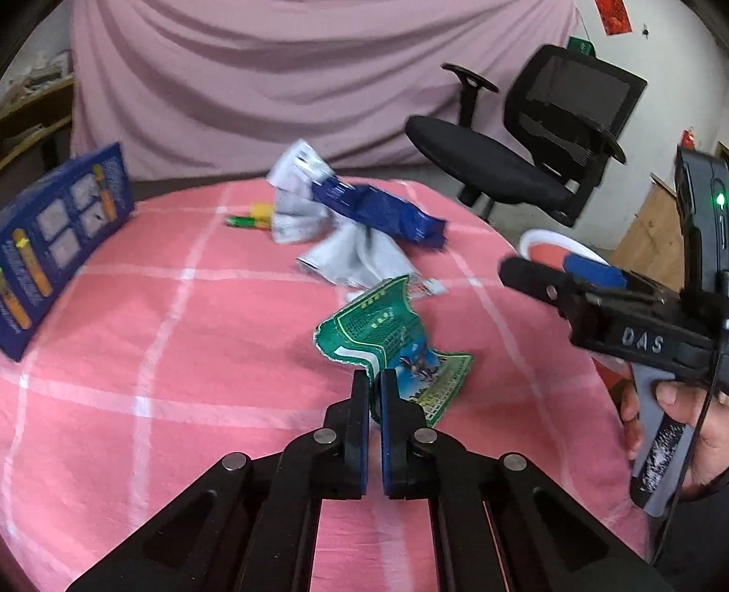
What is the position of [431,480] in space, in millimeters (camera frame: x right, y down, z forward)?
(17, 47, 63)

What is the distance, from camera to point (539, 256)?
400 mm

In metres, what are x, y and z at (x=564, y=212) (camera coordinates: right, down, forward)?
(0.494, -0.213, 0.575)

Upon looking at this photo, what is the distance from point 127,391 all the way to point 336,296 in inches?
5.48

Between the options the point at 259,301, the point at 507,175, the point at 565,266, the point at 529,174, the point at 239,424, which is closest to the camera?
the point at 239,424

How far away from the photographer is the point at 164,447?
9.4cm

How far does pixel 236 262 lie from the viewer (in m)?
0.193

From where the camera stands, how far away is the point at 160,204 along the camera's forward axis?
23.7 cm

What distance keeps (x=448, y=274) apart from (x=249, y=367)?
165mm

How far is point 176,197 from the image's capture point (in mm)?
253

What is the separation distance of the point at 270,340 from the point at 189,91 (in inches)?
38.18

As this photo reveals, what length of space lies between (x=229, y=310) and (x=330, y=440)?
11.4 cm

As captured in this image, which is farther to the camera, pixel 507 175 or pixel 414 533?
pixel 507 175

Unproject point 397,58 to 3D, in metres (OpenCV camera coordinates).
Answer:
(0.105, -0.803, 0.735)

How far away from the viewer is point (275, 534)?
1.63 inches

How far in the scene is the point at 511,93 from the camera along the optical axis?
744 millimetres

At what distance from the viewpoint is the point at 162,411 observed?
104 millimetres

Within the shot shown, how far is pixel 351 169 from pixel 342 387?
107.2 centimetres

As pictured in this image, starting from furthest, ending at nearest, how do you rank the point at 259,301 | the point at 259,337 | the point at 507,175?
the point at 507,175
the point at 259,301
the point at 259,337

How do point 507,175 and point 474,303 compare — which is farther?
point 507,175

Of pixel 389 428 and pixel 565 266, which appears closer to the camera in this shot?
pixel 389 428

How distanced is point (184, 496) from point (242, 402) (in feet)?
0.235

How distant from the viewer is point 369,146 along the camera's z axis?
3.085 feet
